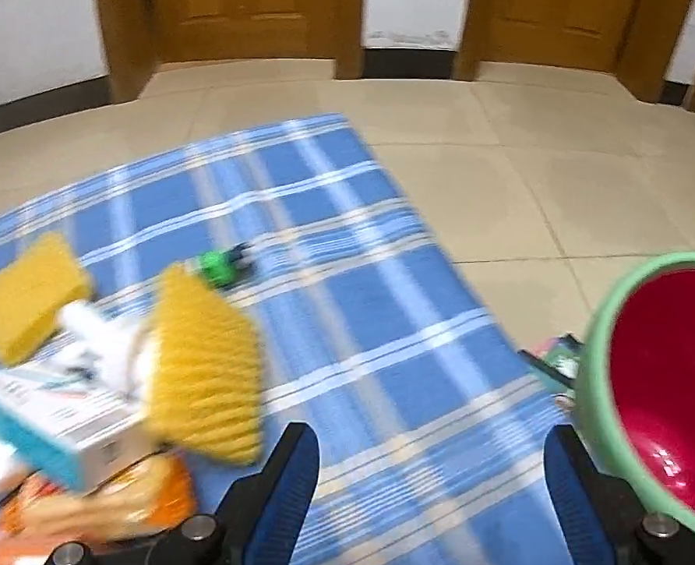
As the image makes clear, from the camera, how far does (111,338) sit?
19.8 centimetres

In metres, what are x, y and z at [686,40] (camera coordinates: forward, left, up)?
(1.489, -1.391, 1.092)

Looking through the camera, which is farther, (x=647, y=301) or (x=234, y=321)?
(x=647, y=301)

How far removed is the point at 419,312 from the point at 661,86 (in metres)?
2.12

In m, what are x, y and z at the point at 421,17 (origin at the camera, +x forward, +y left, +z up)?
(1.504, -0.224, 0.943)

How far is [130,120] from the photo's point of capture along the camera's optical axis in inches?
60.14

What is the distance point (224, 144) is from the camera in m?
0.37

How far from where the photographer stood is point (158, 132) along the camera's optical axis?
1453 millimetres

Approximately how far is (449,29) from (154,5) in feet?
3.96

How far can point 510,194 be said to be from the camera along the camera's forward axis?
1.22 m

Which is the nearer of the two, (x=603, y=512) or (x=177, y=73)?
(x=603, y=512)

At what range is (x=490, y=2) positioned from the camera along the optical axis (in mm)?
1461

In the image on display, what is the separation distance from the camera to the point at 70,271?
0.859 feet

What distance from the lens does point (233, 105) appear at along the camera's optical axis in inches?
60.76

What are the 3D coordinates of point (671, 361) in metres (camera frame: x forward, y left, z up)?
(0.376, -0.305, -0.074)

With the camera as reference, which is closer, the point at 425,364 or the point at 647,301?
the point at 425,364

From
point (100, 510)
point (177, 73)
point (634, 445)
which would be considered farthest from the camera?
point (177, 73)

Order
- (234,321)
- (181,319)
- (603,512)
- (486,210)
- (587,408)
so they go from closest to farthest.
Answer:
(603,512) → (181,319) → (234,321) → (587,408) → (486,210)

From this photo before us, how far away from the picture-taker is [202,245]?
0.29 m

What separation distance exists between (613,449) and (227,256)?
24.2 centimetres

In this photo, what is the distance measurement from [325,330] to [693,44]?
221.1 centimetres

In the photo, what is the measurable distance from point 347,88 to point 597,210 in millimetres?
949

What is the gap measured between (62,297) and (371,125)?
4.310 feet
